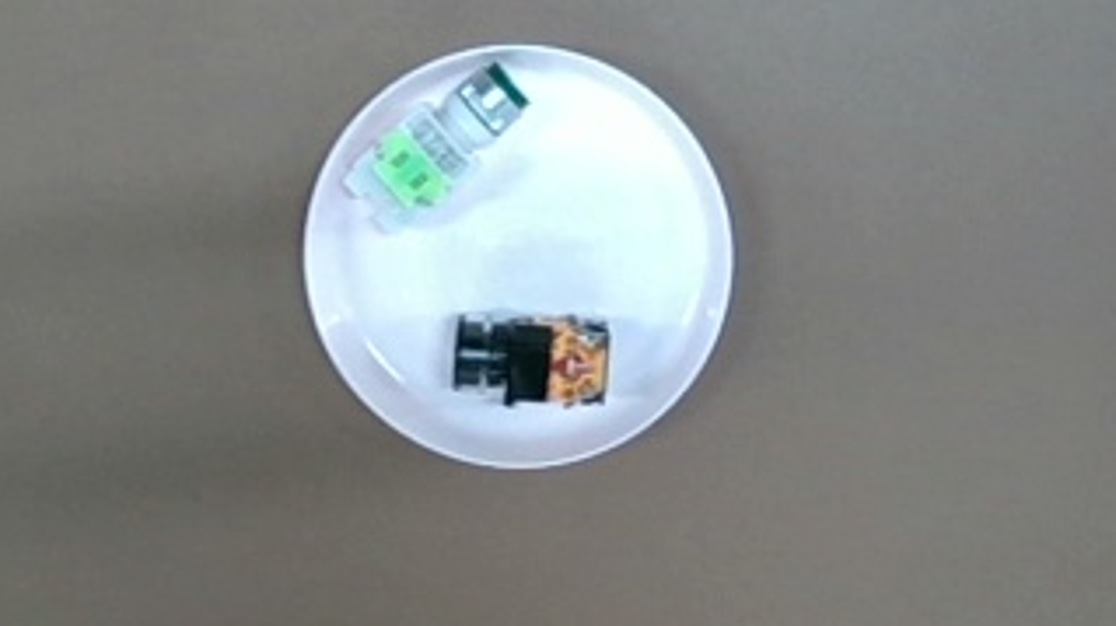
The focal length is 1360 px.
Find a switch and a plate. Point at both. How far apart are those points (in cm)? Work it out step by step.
Switch: pixel (540, 358), depth ≈ 58.9 cm
Plate: pixel (652, 201), depth ≈ 59.2 cm
Gap in the image plane ≈ 8.4 cm
Depth gap = 59.2 − 58.9 = 0.3 cm
Distance = √(gap in the image plane² + depth gap²) = √(8.4² + 0.3²) = 8.4 cm
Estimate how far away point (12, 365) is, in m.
0.623
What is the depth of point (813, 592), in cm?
62.6
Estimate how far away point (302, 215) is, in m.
0.606
